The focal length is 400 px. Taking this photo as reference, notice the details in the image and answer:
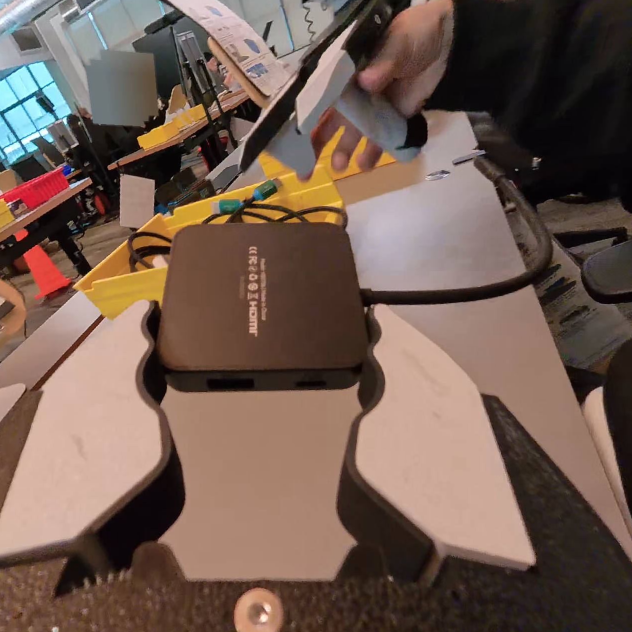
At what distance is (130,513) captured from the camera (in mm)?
60

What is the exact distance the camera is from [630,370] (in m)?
0.29

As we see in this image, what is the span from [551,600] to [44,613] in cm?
6.6

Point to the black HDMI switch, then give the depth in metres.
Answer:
[258,296], 0.121 metres

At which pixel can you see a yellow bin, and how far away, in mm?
[146,276], 426 mm

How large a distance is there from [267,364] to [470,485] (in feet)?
0.18

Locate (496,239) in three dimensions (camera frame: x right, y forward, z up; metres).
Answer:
(0.183, 0.460, 0.077)

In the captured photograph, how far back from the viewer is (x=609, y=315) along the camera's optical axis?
834mm

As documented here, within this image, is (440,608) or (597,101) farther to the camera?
(597,101)

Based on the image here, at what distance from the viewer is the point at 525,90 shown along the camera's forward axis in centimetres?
34.3

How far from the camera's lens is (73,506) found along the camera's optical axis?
5.8cm

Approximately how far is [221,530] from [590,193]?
1.32 m

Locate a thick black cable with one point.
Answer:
[494,293]

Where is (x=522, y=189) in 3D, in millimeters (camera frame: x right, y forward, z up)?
(475, 1056, 293)

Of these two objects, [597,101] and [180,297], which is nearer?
[180,297]

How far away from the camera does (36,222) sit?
1955 millimetres

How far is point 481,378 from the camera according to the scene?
310 millimetres

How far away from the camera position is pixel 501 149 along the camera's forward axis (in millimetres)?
915

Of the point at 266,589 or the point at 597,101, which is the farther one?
the point at 597,101

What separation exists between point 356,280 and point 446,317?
0.876 feet
